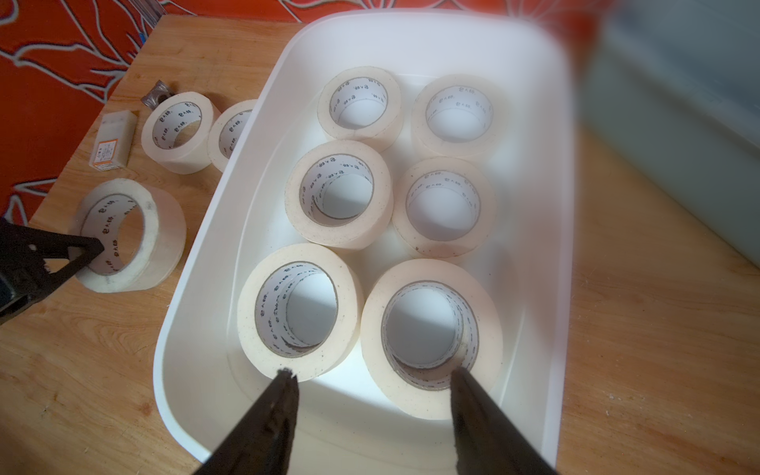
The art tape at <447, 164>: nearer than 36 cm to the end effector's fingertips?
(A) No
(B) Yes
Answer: B
